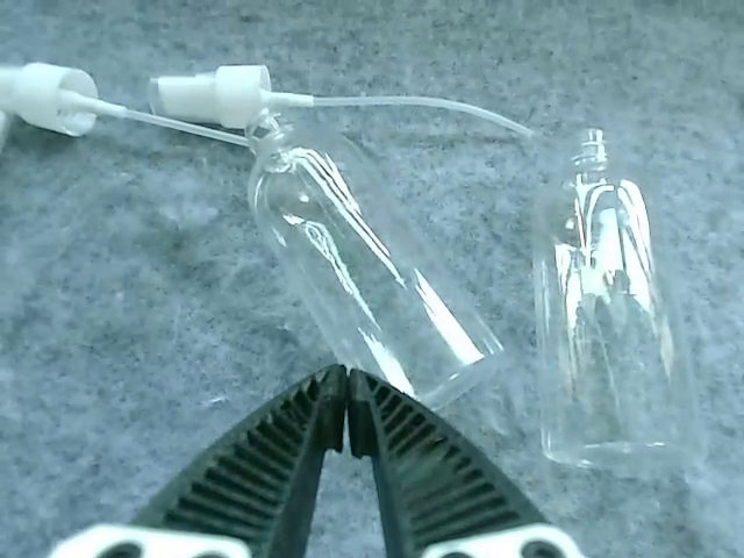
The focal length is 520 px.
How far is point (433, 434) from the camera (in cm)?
10.2
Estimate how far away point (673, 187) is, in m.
0.212
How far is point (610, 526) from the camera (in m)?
0.156
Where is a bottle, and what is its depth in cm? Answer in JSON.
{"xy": [619, 406], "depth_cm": 17.1}
